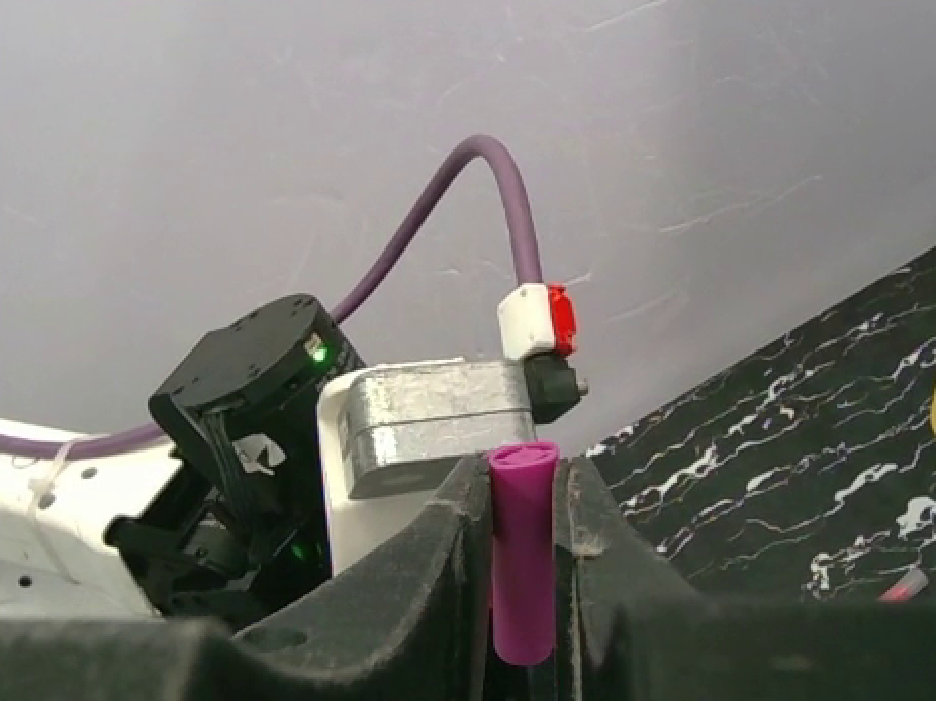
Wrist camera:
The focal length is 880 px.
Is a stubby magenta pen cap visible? Yes.
